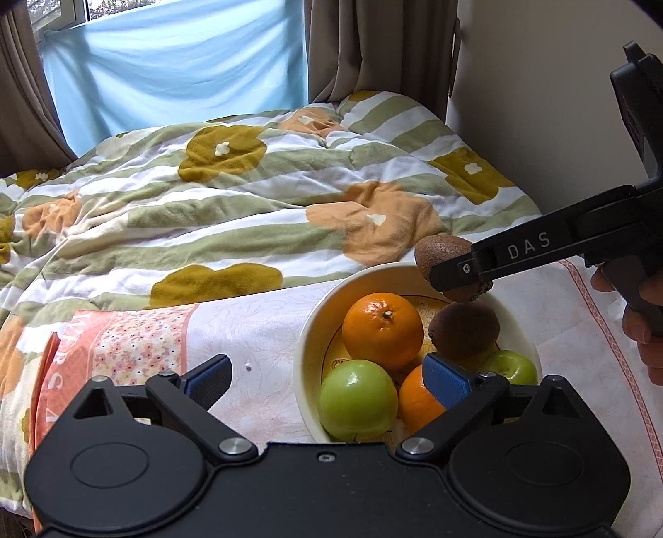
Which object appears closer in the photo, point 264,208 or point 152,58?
point 264,208

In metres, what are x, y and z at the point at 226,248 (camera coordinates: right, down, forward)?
(-0.192, -0.075, 0.571)

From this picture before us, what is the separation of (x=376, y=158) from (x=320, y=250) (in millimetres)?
327

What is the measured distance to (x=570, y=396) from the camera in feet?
0.233

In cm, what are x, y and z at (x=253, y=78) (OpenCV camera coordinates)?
(-31.1, -88.9, 106.6)

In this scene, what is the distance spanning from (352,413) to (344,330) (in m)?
0.067

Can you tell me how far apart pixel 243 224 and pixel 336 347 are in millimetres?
427

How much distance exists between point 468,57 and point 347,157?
0.795 metres

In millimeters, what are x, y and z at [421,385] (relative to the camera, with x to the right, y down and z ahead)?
(61, 63, 188)

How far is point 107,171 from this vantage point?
792mm

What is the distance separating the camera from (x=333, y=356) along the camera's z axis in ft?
0.801

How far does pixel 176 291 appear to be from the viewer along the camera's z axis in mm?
523

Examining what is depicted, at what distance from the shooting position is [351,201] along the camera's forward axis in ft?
2.235

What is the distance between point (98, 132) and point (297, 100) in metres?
0.939

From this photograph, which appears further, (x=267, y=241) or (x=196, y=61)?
(x=196, y=61)

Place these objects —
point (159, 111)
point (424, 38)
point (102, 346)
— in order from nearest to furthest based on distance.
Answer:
point (102, 346) < point (424, 38) < point (159, 111)

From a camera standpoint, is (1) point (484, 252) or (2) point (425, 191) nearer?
(1) point (484, 252)

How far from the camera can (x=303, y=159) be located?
691 mm

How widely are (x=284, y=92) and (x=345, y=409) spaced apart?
1.354 meters

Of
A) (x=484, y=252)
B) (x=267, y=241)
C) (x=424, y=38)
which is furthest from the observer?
(x=424, y=38)

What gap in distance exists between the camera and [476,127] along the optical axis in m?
1.005

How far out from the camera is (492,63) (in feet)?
2.561

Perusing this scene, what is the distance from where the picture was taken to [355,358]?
0.219m
